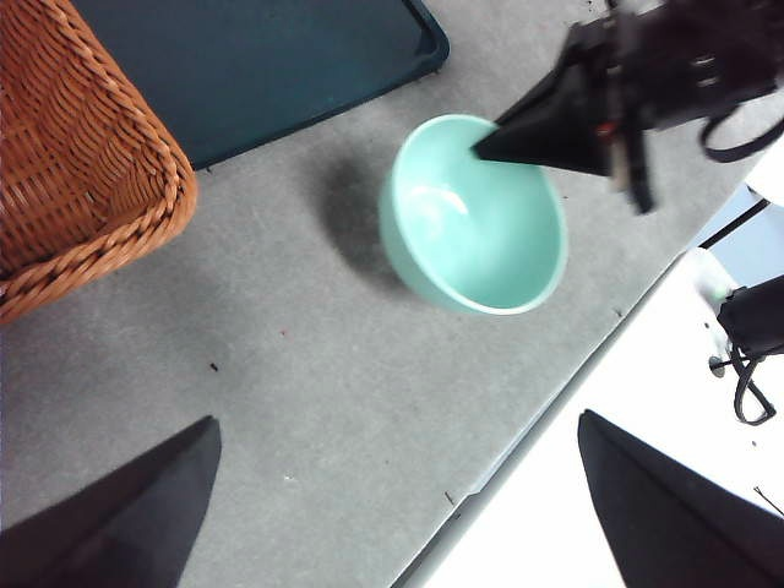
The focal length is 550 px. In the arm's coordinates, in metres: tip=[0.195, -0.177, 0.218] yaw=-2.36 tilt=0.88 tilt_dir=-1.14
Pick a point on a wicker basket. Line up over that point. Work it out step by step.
Wicker basket: pixel (99, 183)
Where the gripper would land: (255, 508)
Offset right in the picture ≈ -0.102 m
Offset up in the picture ≈ 0.152 m
Picture right, in the arm's axes = (cos(yaw), sin(yaw)) = (cos(-2.36), sin(-2.36)) = (-0.710, -0.704)
Picture up, in the arm's axes = (-sin(yaw), cos(yaw)) = (0.704, -0.710)
Move = offset right × picture right + offset up × picture up = -0.102 × (-0.710, -0.704) + 0.152 × (0.704, -0.710) = (0.179, -0.036) m
Goal = tip + move = (0.195, -0.177) + (0.179, -0.036) = (0.374, -0.213) m
Length of the move = √(0.179² + (-0.036)²) = 0.183 m
Lined up already (within 0.02 m)? 0.183 ≥ 0.02, so no
